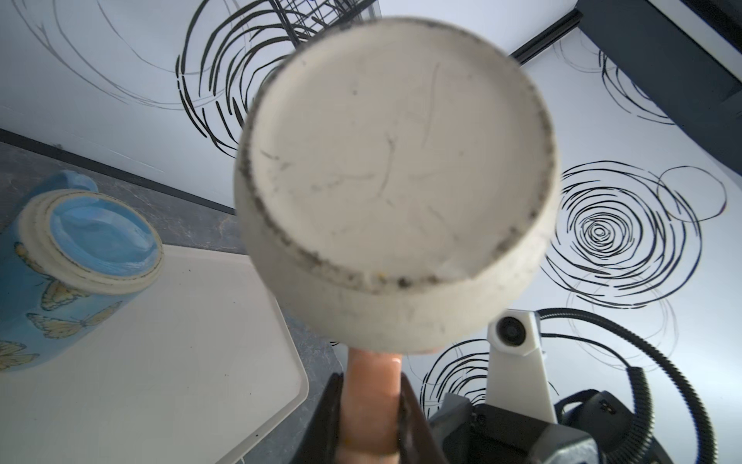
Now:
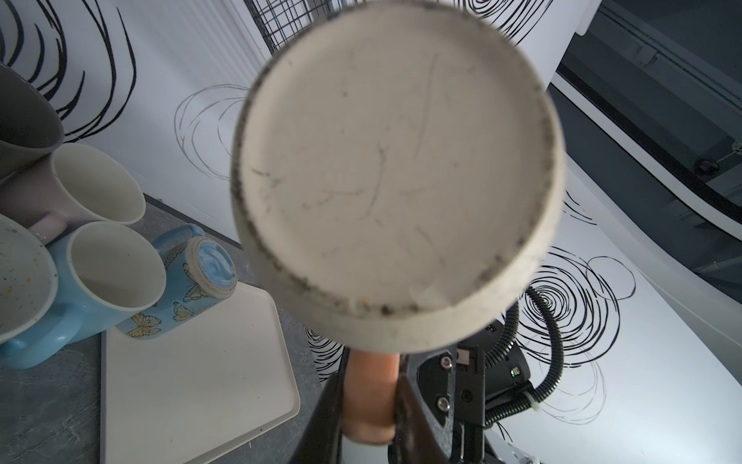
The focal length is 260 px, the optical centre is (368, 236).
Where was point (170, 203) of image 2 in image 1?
[78, 150]
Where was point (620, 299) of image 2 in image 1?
[704, 220]
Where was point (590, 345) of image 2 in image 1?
[659, 280]
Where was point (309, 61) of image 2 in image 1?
moved
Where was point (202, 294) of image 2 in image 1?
[76, 293]
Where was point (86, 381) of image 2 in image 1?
out of view
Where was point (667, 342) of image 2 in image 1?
out of view
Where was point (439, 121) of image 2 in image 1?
moved
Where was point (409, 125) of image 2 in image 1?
moved
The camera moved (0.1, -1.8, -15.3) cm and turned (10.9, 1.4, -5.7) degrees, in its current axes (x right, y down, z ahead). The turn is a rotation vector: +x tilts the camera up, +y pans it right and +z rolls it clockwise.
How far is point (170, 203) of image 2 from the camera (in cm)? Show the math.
In image 1: (78, 150)
Lens distortion: small
Without the rotation = (78, 150) rotated by (-10.9, -1.4, 5.7) degrees = (87, 173)
Shift in x = 87 - 170 = -83 px
Pixels from centre = 87 - 368 = -281 px
Depth = (focal length * move right - pixels from centre * move ahead) / shift = (260 * 0.1 - (-281) * (-15.3)) / (-83) = (26 - 4299.3) / (-83) = -4273.3 / (-83) = 51.5 cm
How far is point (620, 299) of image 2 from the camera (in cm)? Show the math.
In image 1: (704, 220)
Lens distortion: small
Without the rotation = (704, 220) rotated by (-10.9, -1.4, 5.7) degrees = (691, 302)
Shift in x = 691 - 620 = 71 px
Pixels from centre = 691 - 368 = 323 px
Depth = (focal length * move right - pixels from centre * move ahead) / shift = (260 * 0.1 - 323 * (-15.3)) / 71 = (26 - (-4941.9)) / 71 = 4967.9 / 71 = 70.0 cm
